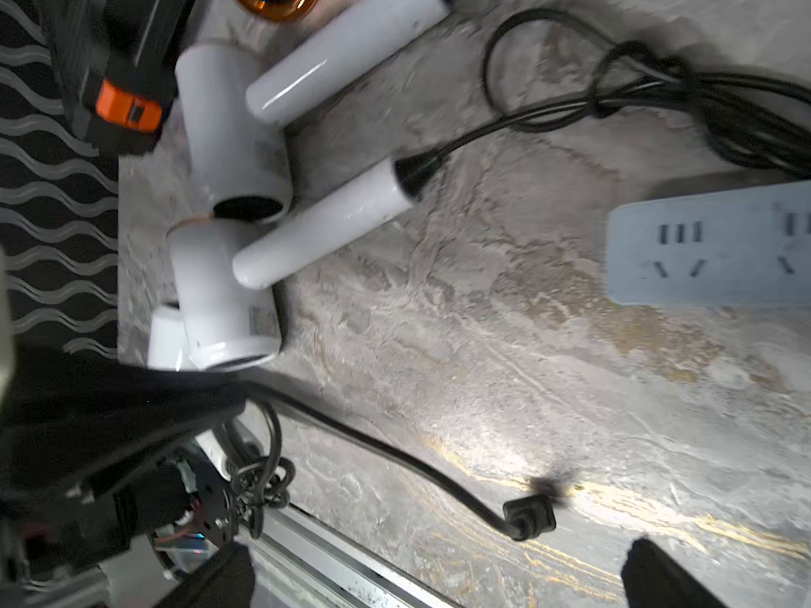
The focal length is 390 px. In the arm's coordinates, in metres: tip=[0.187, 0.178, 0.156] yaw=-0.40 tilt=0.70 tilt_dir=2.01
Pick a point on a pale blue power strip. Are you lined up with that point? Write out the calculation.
Pale blue power strip: at (809, 233)
Where the gripper would land, going straight down: (585, 436)
Gap right in the picture: about 0.087 m
Gap up in the picture: about 0.090 m
Picture right, in the arm's axes = (cos(yaw), sin(yaw)) = (cos(-0.40), sin(-0.40)) = (0.921, -0.389)
Picture up, in the arm's axes = (-sin(yaw), cos(yaw)) = (0.389, 0.921)
Move = gap right * picture right + gap up * picture up = 0.087 * (0.921, -0.389) + 0.090 * (0.389, 0.921) = (0.115, 0.049) m
Goal = tip + move = (0.187, 0.178) + (0.115, 0.049) = (0.302, 0.227) m
Length of the move = sqrt(0.115^2 + 0.049^2) = 0.125 m
Lined up (within 0.02 m)? 0.125 >= 0.02, so no
